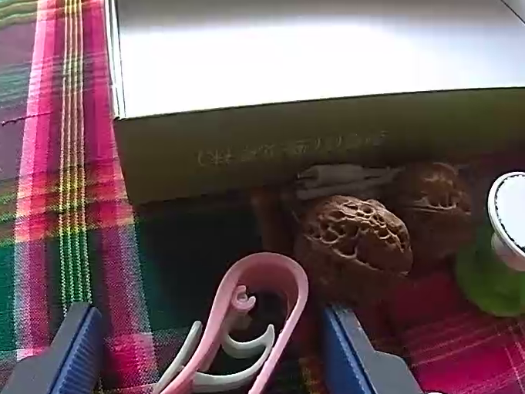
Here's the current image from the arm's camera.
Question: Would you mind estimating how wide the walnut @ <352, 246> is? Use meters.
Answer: 0.027 m

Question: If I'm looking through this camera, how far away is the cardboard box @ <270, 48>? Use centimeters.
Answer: 19.6 cm

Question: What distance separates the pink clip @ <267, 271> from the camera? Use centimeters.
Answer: 11.7 cm

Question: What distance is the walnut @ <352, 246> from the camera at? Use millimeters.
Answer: 113 mm

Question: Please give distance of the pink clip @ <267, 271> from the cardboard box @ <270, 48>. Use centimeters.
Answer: 11.4 cm

